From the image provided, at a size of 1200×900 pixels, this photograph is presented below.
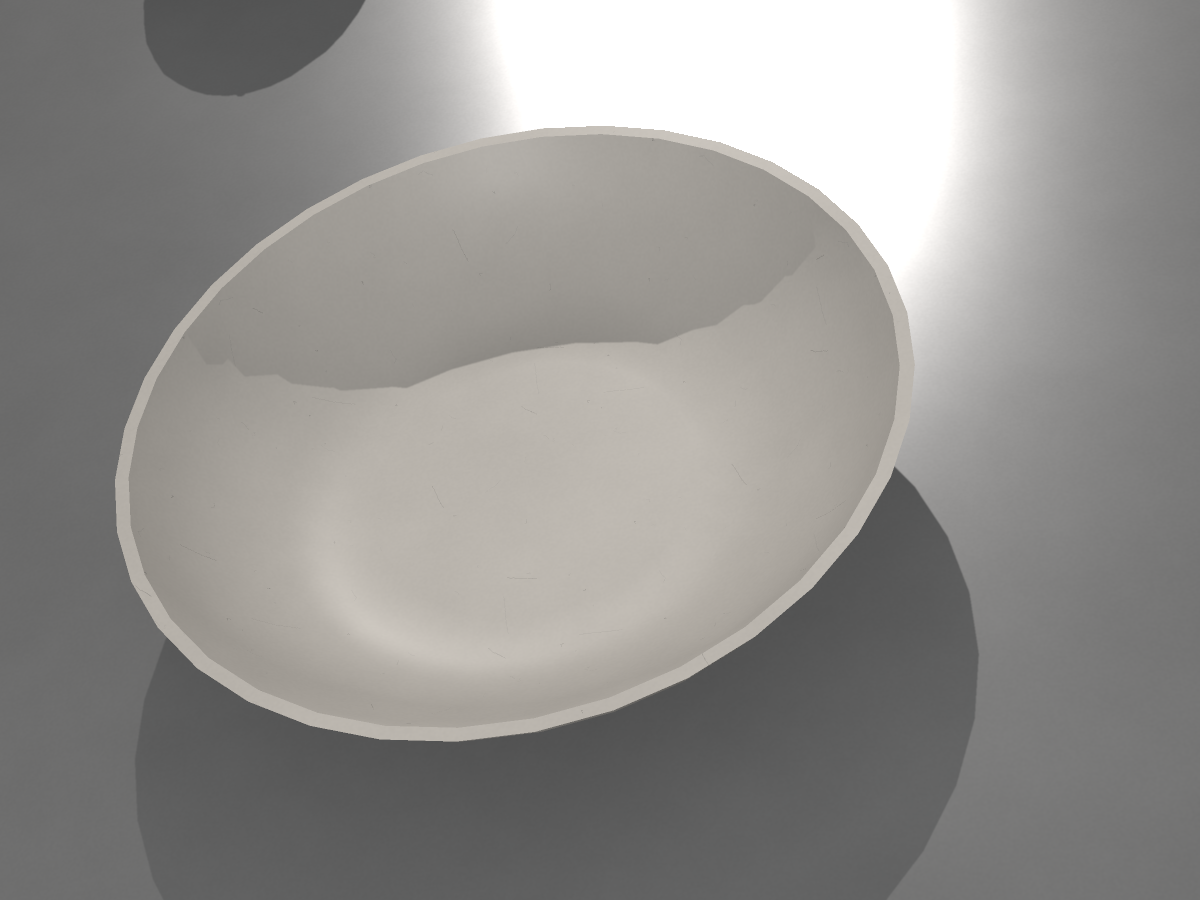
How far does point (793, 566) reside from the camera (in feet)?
1.392

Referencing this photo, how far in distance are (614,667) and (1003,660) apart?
0.248 feet

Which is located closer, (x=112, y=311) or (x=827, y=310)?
(x=827, y=310)

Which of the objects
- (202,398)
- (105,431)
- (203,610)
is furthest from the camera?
(105,431)

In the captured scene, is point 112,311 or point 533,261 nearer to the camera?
point 533,261

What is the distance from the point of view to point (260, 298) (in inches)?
19.57

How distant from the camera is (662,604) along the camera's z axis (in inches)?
17.45

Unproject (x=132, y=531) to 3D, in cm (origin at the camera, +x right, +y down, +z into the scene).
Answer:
(-9.6, 1.7, 44.8)

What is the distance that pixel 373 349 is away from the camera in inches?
19.78

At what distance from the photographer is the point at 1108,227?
49.3cm

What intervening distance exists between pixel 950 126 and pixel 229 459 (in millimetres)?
191

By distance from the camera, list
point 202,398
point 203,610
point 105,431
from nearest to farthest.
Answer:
point 203,610 → point 202,398 → point 105,431

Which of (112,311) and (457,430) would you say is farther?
(112,311)

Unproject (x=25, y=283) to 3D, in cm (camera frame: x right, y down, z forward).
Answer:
(-14.7, -4.3, 55.8)

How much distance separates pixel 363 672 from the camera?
43.9cm

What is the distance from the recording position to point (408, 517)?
47.3 centimetres

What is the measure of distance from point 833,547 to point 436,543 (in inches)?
3.85

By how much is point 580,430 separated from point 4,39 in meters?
0.255

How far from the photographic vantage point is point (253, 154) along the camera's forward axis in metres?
0.574

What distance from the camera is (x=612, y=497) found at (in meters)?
0.465

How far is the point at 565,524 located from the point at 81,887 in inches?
4.84

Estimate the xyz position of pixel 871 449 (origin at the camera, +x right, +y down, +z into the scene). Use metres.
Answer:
(0.054, 0.000, 0.431)

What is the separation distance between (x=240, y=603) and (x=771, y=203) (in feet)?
0.475
